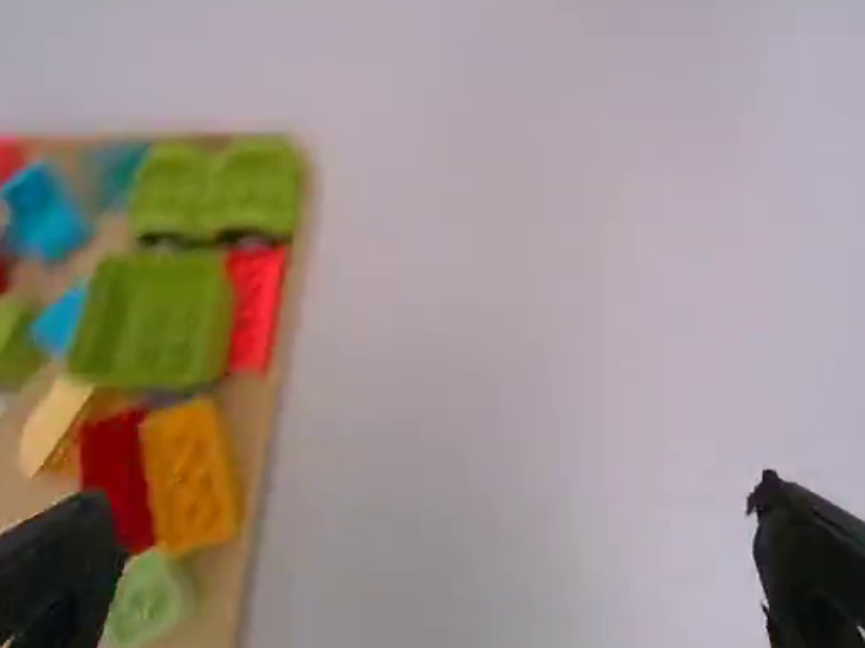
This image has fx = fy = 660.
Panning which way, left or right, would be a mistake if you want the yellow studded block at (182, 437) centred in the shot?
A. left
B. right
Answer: B. right
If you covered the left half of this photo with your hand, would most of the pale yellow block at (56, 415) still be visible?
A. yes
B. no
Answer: B. no
